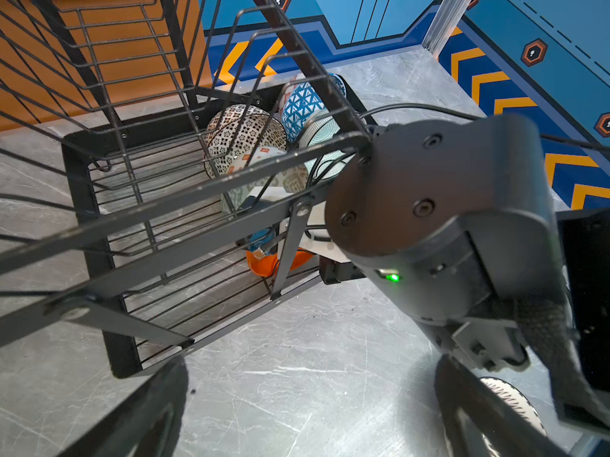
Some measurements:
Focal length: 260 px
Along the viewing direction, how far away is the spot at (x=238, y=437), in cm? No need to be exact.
28cm.
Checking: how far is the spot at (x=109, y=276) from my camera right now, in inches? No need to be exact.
4in.
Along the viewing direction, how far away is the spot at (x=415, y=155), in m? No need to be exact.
0.09m.
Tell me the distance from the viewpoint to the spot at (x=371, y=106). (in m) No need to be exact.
0.52m.
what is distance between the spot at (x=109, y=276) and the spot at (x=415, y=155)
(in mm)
133mm.
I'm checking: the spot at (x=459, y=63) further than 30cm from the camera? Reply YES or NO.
YES.
